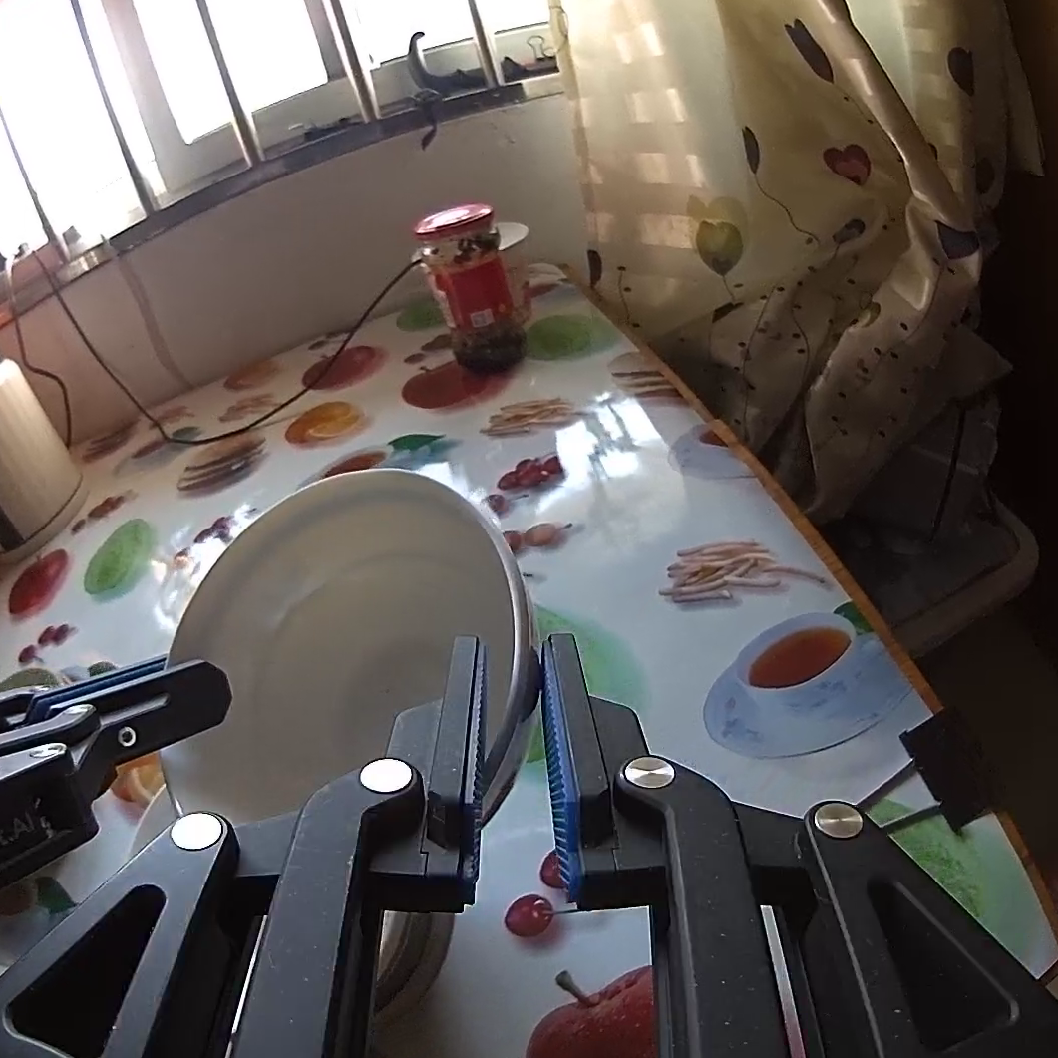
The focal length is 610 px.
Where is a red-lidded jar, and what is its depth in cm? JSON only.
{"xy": [463, 259], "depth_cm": 45.6}
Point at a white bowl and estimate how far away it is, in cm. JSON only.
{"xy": [335, 610], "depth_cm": 16.4}
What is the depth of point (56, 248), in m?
0.56
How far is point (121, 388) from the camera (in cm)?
67.3
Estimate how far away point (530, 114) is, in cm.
59.7
